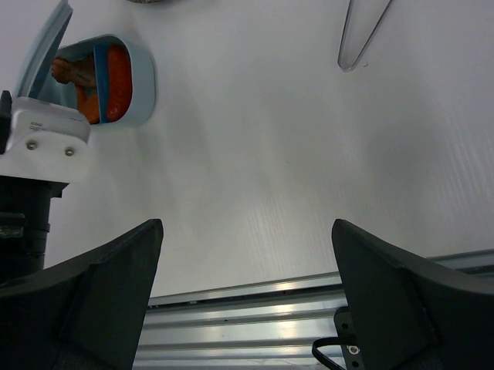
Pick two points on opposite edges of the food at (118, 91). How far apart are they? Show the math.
Actual size: about 8.7 cm
Edge pixels: (118, 119), (120, 46)
Apparent size = sqrt((120 - 118)^2 + (119 - 46)^2) = 73 px
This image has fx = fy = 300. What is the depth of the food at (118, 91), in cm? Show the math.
Distance = focal length * actual size / apparent size = 300 * 8.7 / 73 = 35.8 cm
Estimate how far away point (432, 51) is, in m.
0.254
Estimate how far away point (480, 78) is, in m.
0.243
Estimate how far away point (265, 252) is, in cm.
33.3
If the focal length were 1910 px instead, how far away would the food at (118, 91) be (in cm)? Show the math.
Distance = focal length * actual size / apparent size = 1910 * 8.7 / 73 = 227.6 cm
